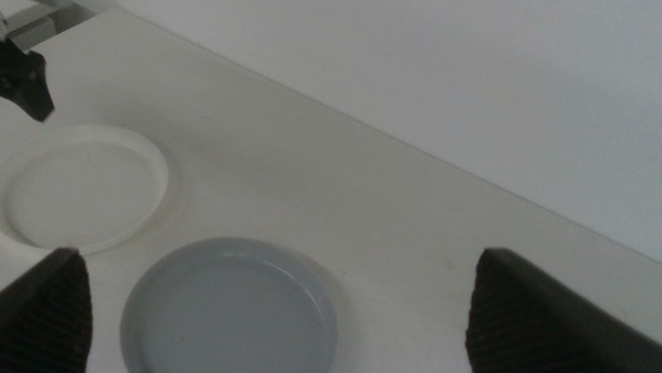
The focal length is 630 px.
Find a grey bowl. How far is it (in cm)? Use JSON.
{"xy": [230, 318], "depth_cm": 55.6}
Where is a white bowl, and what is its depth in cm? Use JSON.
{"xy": [78, 191], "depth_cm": 67.5}
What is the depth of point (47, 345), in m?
0.09
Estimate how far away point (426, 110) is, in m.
0.71
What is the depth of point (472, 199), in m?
0.67
